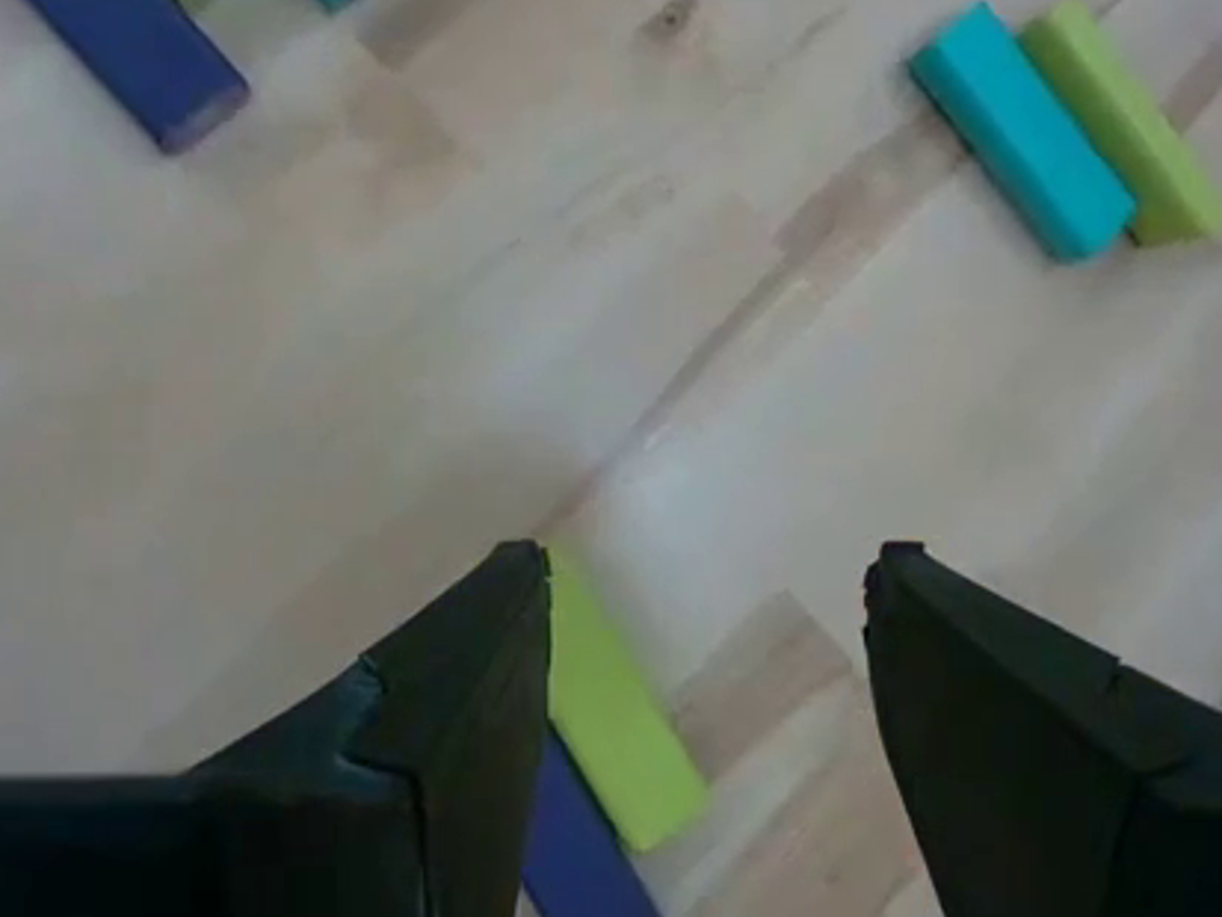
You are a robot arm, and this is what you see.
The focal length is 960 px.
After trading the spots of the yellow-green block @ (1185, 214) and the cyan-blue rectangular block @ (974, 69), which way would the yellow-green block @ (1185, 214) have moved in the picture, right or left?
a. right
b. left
b
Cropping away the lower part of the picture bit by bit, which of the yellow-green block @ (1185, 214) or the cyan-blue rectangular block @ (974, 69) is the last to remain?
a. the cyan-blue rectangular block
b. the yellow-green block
a
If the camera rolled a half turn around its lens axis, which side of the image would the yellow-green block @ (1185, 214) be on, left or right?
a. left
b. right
a
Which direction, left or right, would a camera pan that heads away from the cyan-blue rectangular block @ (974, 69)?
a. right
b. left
b
